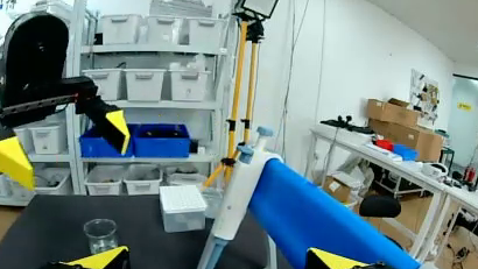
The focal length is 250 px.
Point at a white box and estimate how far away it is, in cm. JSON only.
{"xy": [182, 202], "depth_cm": 59.4}
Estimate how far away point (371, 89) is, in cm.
279.0
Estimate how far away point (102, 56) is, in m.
1.851
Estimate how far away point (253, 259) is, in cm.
49.8
